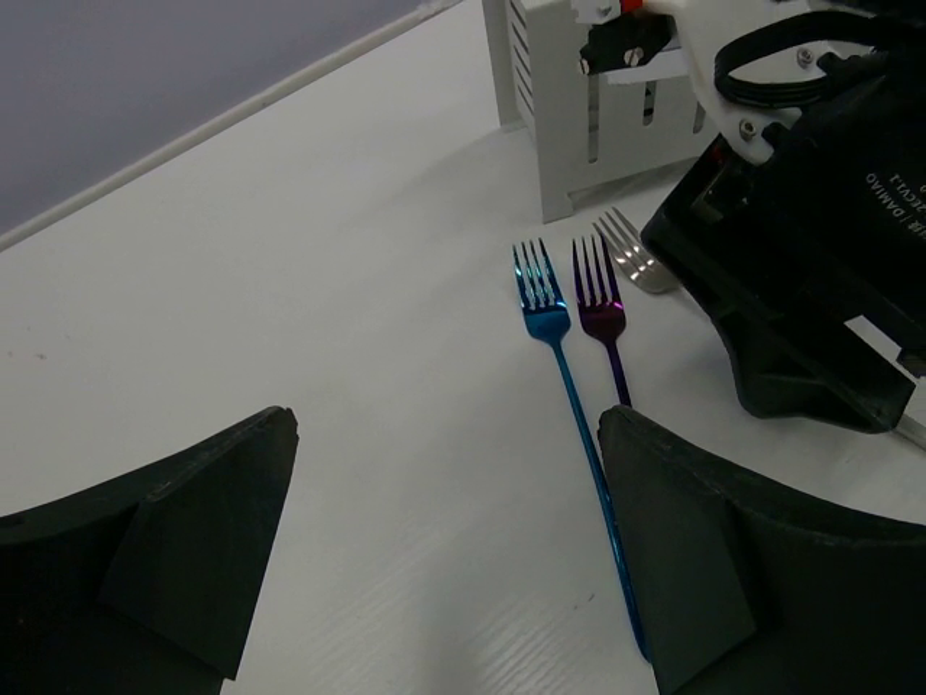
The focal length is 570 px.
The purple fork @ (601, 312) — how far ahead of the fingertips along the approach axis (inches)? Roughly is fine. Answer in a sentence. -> The purple fork @ (601, 312) lies ahead of the gripper tips, along the gripper axis, by 5in.
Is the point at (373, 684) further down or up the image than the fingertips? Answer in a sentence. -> The point at (373, 684) is further down in the image.
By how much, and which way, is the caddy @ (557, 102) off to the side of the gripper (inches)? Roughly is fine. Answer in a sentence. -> Measured left/right from the fingertips, the caddy @ (557, 102) sits 2in right.
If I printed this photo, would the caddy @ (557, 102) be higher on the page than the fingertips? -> Yes.
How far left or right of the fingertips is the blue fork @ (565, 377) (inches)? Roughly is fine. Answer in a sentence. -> Taken left-right from the claw, the blue fork @ (565, 377) is located 2in right.
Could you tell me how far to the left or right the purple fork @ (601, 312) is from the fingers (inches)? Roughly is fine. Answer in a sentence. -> I need to move sideways to line up with the purple fork @ (601, 312), and the move is 3in right.
